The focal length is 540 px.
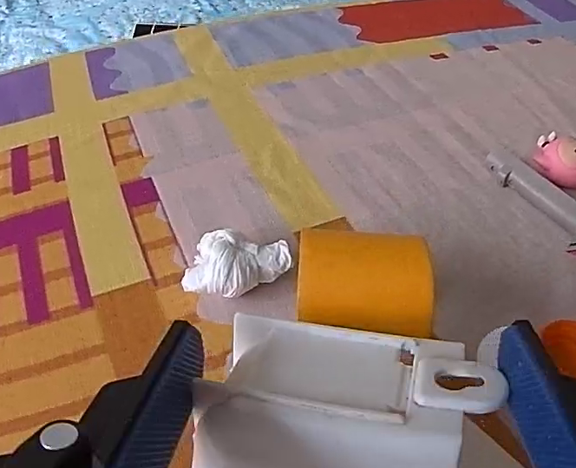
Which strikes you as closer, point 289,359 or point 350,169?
point 289,359

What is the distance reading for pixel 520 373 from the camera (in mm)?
99

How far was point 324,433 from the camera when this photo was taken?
99mm

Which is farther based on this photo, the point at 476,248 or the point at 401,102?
the point at 401,102

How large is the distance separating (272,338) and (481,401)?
0.050m

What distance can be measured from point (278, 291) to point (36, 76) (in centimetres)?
23.1

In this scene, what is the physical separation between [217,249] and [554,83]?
10.89 inches

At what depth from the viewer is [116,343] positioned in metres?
0.189

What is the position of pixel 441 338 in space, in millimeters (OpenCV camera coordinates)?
(57, 40, 193)

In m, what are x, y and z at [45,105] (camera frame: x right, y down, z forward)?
(-0.148, -0.074, 0.291)

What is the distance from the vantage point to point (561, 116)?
0.303m

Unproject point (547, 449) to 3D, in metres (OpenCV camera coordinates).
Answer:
(0.045, 0.039, 0.081)

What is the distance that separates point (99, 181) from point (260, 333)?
0.155 metres

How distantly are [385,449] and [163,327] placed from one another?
0.118 m

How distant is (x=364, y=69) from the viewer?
1.080 feet

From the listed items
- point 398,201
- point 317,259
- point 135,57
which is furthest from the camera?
point 135,57

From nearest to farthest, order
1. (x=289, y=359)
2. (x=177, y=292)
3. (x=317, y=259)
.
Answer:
1. (x=289, y=359)
2. (x=317, y=259)
3. (x=177, y=292)

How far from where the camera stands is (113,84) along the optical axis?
0.307 m

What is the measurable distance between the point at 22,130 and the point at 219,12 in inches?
33.98

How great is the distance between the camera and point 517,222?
0.236 metres

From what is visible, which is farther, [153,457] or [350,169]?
[350,169]

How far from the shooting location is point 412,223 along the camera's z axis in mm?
234

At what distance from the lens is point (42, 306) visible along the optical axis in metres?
0.197
